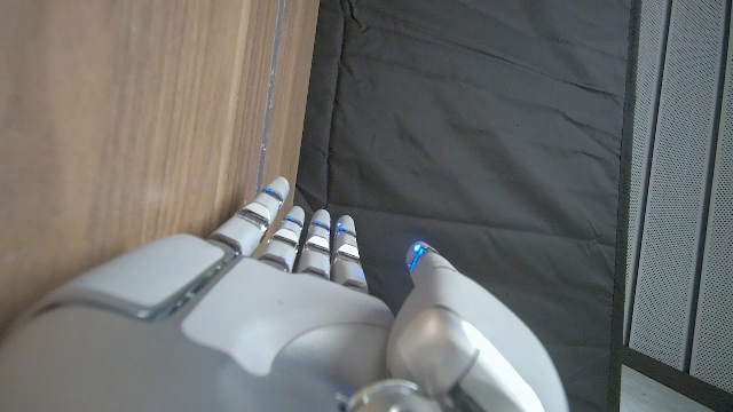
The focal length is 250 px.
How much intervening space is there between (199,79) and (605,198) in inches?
33.36

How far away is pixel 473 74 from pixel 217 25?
0.595 m

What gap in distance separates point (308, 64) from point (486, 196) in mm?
444

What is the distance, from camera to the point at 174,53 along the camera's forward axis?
9.4 centimetres

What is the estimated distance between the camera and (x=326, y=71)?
0.519m

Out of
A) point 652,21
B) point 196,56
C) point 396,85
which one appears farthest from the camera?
point 652,21

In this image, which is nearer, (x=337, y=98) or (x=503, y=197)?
(x=337, y=98)

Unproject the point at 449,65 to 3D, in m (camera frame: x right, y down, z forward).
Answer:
(0.197, -0.303, 0.568)

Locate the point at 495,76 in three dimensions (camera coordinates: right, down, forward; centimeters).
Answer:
(30.9, -29.1, 58.7)

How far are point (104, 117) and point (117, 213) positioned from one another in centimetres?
2.6

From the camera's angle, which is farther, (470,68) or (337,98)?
(470,68)

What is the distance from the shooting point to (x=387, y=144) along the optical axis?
53.5 cm

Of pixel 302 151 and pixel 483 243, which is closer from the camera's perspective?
pixel 302 151

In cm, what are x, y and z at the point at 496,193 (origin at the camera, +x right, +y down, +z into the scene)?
(30.5, -3.8, 57.3)

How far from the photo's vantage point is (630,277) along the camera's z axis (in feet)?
3.803

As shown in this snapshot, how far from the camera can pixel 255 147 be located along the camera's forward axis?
0.211 metres

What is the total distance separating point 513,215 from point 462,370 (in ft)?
2.041

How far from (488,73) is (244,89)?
0.598 metres

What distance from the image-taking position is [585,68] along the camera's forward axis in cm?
63.4

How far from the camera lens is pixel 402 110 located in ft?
1.786

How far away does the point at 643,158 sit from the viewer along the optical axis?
1160mm

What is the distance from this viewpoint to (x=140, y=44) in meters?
0.078

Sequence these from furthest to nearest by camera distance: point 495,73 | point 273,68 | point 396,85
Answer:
point 495,73
point 396,85
point 273,68
